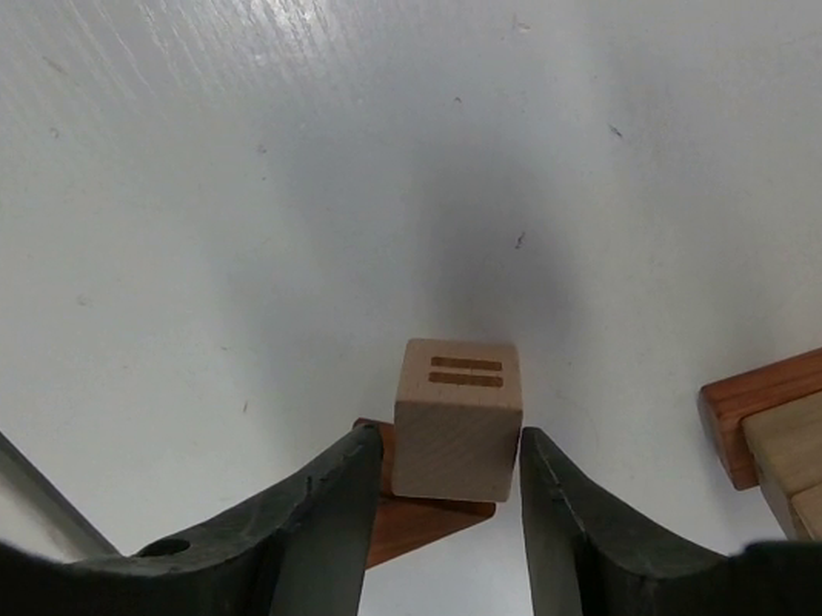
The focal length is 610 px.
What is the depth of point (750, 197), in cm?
14.3
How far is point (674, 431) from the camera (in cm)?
18.0
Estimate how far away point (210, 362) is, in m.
0.17
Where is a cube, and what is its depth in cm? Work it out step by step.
Position in the image: (459, 398)
Endpoints: (452, 498), (463, 343)
Size in the image = √((463 - 452)² + (498 - 343)²) = 155 px
Real size ≈ 3.9 cm
Depth = focal length × real size / size in the image = 610 × 3.9 / 155 = 15.3 cm
